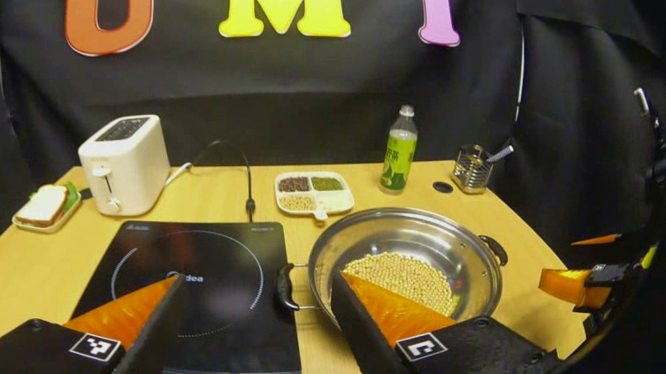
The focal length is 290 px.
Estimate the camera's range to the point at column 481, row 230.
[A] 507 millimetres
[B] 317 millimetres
[A] 507 millimetres
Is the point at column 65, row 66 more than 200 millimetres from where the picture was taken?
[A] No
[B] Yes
[B] Yes
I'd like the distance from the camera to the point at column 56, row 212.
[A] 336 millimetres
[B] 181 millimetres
[A] 336 millimetres
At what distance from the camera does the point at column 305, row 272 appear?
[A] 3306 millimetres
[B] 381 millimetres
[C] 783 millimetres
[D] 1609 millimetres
[B] 381 millimetres
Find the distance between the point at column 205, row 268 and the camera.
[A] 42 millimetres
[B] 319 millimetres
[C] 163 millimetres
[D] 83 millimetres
[B] 319 millimetres
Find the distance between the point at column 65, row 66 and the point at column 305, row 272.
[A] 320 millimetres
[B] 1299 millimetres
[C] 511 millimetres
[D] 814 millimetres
[D] 814 millimetres
